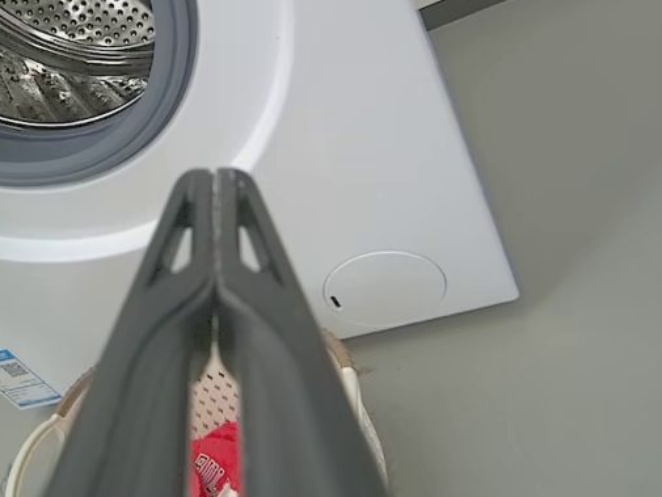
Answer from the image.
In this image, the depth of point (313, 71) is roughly 473 mm.
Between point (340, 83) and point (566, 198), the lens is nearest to point (340, 83).
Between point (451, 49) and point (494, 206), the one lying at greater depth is point (451, 49).
